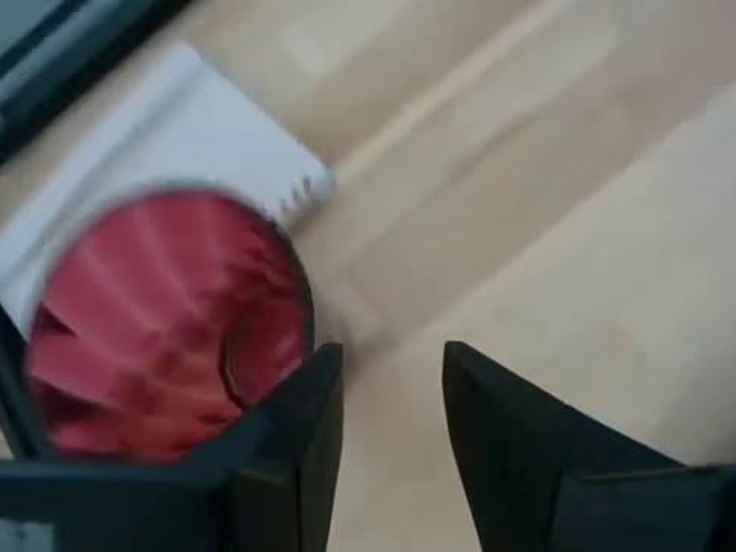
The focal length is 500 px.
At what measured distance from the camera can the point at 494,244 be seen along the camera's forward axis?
0.25m

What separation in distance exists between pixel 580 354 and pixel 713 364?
54 millimetres

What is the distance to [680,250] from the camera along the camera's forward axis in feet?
0.76

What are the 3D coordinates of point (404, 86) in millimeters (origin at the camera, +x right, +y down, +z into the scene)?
(19, -103, 271)

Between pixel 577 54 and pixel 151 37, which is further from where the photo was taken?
pixel 151 37

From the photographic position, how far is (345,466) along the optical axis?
23.5 centimetres

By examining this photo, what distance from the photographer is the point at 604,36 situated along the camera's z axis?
258mm

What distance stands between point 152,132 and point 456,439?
0.26m

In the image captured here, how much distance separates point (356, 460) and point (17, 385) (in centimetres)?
18.8

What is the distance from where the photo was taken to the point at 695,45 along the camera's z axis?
0.25 m

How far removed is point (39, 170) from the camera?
297 mm

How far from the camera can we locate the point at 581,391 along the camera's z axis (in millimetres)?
225

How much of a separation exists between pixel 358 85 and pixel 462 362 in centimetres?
22.1

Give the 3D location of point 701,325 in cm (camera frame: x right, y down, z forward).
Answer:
(14.6, 2.2, 22.3)

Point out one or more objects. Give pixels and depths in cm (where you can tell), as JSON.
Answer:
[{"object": "dark red cup", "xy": [163, 331]}, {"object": "pale folded rectangle", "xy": [193, 131], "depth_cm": 27.6}]

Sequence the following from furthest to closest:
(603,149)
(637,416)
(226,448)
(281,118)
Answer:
1. (281,118)
2. (603,149)
3. (637,416)
4. (226,448)

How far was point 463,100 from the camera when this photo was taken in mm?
264

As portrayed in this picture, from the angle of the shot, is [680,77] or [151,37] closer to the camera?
[680,77]
